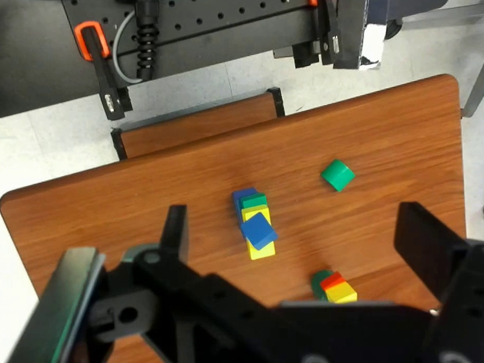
(1) Could you tell me whether the green half-round block would fit into a gap 6 cm wide?
Solution: yes
(2) Can you measure the black workbench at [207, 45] to the green half-round block at [338, 175] (centimeters)? Digits only.
Solution: 23.4
